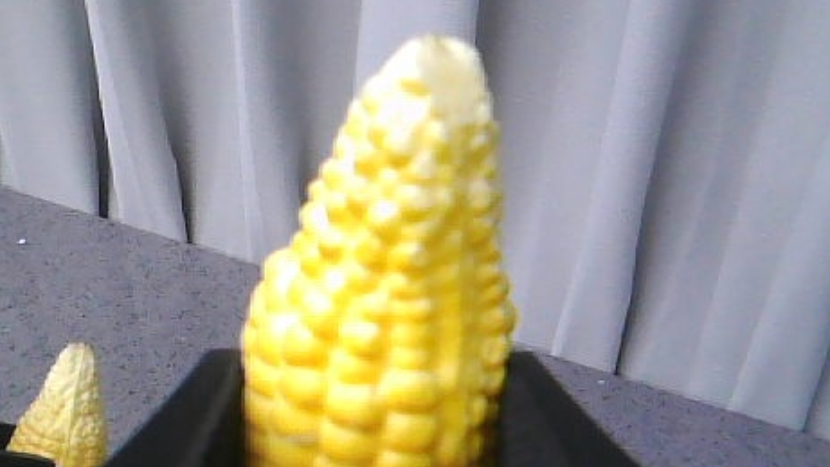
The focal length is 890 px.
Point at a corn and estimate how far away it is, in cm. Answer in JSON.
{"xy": [375, 339], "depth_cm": 9.6}
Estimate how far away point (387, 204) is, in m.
0.09
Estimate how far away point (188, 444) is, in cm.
9.1
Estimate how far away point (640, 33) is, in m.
0.53
